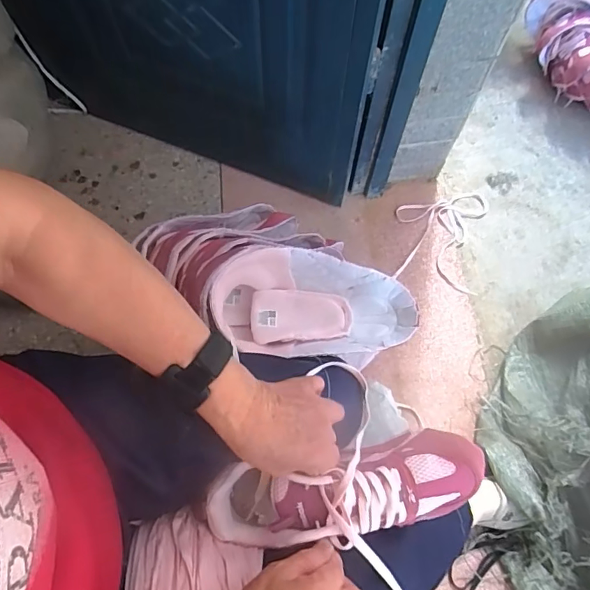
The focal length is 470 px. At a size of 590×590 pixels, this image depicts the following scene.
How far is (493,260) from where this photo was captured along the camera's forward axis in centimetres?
107.9

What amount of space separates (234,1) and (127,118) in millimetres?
514

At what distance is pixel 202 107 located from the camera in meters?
0.94

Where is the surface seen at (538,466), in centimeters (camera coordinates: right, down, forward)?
(40.6, 28.6, 78.8)

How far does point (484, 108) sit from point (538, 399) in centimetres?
81.8

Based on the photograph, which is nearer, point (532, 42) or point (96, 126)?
point (96, 126)

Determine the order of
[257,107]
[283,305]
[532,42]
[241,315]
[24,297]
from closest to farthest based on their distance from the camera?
[24,297]
[283,305]
[241,315]
[257,107]
[532,42]

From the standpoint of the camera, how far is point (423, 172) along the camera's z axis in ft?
3.52

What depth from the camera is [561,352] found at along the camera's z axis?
899mm

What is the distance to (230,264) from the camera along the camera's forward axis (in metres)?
0.55

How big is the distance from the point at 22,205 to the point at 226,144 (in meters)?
0.77

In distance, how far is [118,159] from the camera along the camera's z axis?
3.555 feet

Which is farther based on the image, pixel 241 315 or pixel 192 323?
pixel 241 315

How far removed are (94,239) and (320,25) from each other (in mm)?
520

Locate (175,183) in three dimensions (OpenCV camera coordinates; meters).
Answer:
(-0.266, -0.247, 1.053)

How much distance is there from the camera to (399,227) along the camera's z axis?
104.6 cm

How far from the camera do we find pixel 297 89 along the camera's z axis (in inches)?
30.19

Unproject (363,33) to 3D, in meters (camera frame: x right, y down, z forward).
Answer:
(0.099, -0.379, 0.681)

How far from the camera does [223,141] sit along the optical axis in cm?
99.9

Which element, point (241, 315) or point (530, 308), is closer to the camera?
point (241, 315)

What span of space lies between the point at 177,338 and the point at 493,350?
82.5 centimetres

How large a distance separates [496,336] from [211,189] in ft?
2.27

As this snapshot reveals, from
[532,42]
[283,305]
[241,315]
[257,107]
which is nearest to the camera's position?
[283,305]
